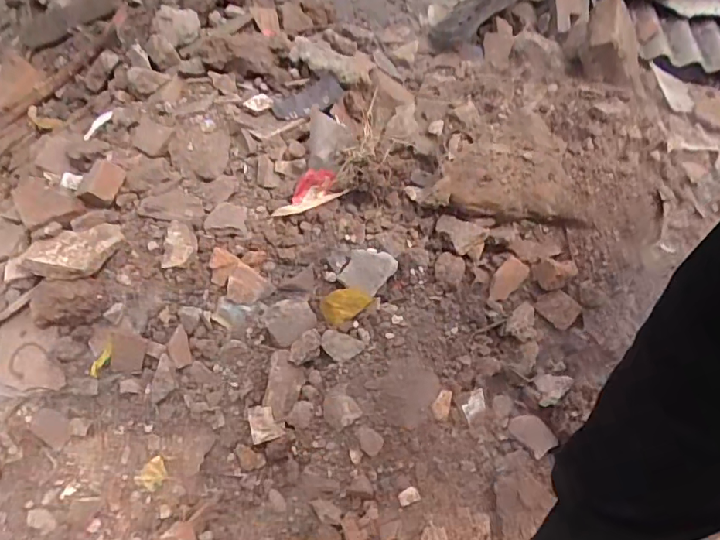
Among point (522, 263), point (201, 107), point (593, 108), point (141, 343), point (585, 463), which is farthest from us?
point (593, 108)

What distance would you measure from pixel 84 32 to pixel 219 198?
651 mm

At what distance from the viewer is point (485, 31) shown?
1.140m

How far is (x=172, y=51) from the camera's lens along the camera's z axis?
3.260ft

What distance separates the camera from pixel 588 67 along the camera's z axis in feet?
3.437

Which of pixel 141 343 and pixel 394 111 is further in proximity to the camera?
pixel 394 111

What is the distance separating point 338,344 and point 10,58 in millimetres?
1047

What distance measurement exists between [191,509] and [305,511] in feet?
0.535

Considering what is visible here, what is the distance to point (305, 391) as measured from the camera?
0.721m

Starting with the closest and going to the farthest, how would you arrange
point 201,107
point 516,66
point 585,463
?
point 585,463
point 201,107
point 516,66

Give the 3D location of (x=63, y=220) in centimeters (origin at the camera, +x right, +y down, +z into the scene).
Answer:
(-44.4, -7.4, 76.8)

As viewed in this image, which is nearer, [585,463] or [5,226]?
[585,463]

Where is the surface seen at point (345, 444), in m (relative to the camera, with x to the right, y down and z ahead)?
(-0.020, 0.244, 0.709)

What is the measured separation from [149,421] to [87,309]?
0.177 m

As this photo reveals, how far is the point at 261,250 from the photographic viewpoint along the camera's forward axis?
2.484ft

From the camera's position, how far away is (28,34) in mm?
1187

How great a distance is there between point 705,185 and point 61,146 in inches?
49.38

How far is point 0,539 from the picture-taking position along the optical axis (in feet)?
2.257

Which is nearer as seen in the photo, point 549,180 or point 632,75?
point 549,180

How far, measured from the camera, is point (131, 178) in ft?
2.605

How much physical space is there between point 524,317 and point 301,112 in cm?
49.7

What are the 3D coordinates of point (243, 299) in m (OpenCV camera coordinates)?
(-0.166, 0.043, 0.730)

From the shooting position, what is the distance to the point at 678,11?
1261 mm
